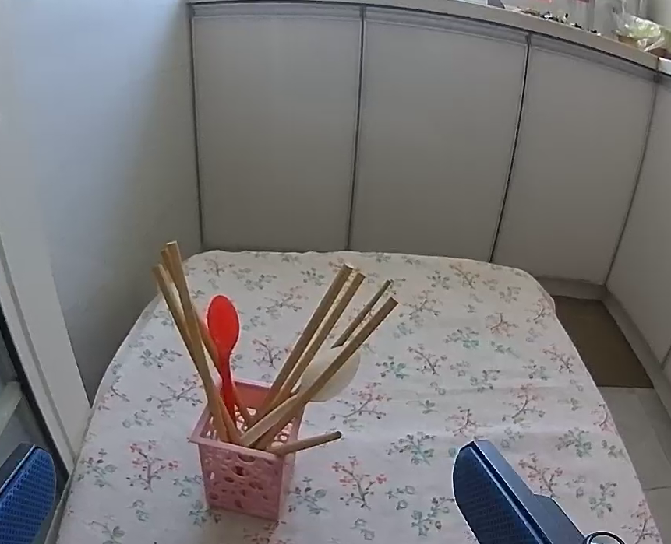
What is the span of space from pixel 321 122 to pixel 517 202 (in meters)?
0.551

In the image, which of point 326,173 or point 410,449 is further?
point 326,173

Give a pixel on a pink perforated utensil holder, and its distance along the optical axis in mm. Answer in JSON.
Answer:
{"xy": [245, 466], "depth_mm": 346}

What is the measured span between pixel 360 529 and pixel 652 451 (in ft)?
2.910

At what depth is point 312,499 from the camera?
0.408m

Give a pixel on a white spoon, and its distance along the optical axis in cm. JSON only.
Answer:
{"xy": [344, 384], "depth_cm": 37.2}

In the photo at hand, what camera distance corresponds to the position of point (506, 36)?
1002 millimetres

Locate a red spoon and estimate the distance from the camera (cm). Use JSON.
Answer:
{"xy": [224, 342], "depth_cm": 38.0}

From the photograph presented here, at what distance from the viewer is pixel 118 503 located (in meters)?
0.368

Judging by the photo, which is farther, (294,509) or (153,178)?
(153,178)

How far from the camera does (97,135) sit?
648 mm

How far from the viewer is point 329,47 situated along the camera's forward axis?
1.033 meters

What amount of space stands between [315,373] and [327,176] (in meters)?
0.889

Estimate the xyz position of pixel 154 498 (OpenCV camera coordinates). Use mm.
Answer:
(-160, 207, 380)

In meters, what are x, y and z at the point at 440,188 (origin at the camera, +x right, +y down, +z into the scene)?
(0.272, -0.213, 1.201)

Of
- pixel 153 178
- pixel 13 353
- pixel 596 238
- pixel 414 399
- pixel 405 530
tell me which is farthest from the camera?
pixel 596 238

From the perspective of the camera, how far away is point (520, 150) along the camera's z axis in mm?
1141

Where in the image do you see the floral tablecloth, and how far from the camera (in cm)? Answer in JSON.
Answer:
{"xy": [409, 540], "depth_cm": 37.9}

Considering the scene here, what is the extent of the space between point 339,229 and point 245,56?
1.662 ft

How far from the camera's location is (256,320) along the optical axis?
2.101 feet

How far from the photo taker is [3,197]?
10.97 inches
